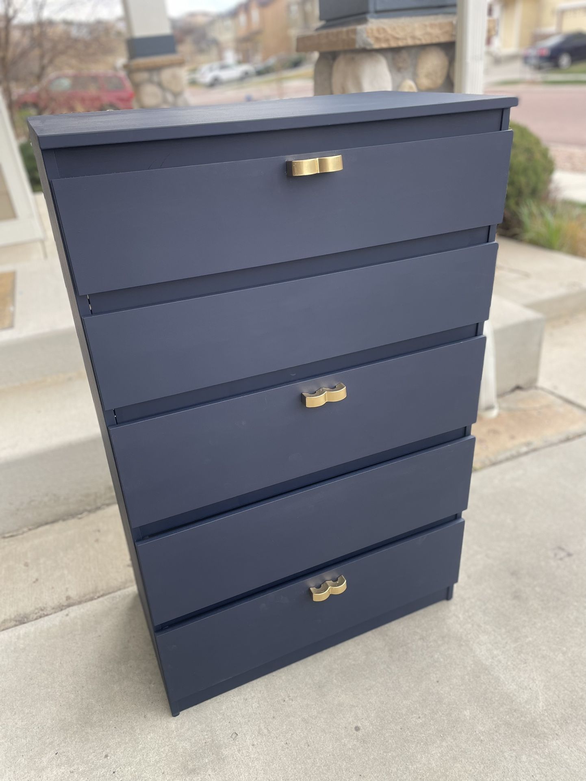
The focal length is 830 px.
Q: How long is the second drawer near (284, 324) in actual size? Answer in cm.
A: It's about 63.2 cm long.
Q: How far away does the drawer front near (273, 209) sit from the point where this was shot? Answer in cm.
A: I'd say 121.6 cm.
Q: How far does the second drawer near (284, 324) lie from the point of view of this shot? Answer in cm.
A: That's 129.2 cm.
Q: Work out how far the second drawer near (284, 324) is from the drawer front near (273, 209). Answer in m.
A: It's about 0.181 m.
